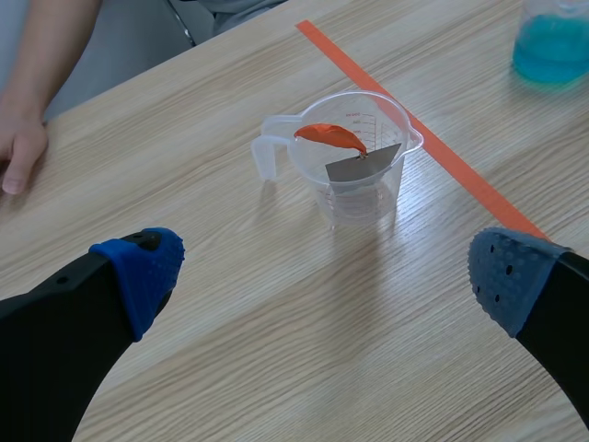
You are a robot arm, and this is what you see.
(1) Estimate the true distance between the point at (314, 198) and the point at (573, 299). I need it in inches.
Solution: Estimated: 11.4 inches.
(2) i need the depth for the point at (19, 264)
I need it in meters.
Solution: It's 0.385 meters away.
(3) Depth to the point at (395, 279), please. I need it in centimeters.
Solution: About 30.4 centimeters.
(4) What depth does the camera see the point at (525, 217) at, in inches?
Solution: 12.1 inches.
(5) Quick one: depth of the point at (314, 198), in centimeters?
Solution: About 35.6 centimeters from the camera.
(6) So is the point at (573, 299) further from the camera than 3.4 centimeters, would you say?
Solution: Yep.
